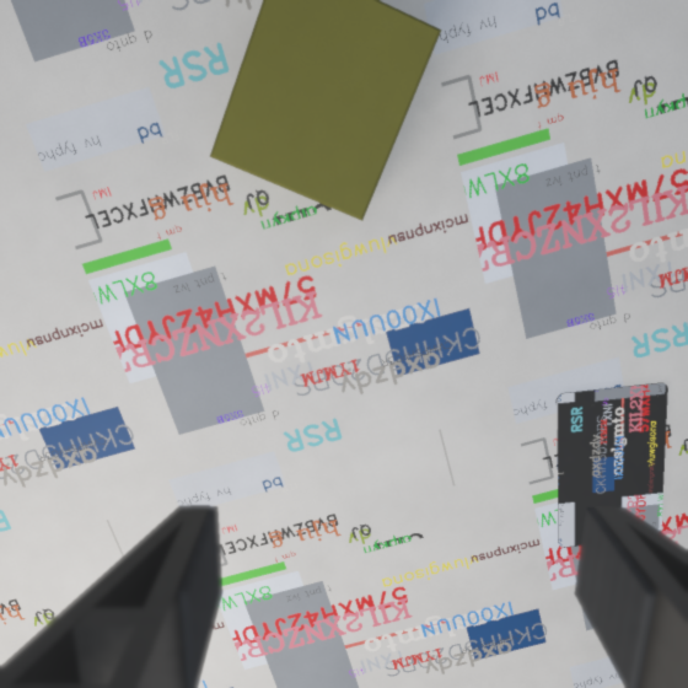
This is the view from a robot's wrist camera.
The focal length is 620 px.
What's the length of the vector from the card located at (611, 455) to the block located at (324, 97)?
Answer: 0.218 m
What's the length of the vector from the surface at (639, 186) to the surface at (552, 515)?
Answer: 0.166 m
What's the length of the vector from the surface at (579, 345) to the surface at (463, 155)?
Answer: 0.105 m
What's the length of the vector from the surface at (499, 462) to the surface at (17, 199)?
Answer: 0.253 m
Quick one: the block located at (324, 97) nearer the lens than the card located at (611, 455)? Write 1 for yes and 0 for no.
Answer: 1
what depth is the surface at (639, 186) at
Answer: 0.274 m
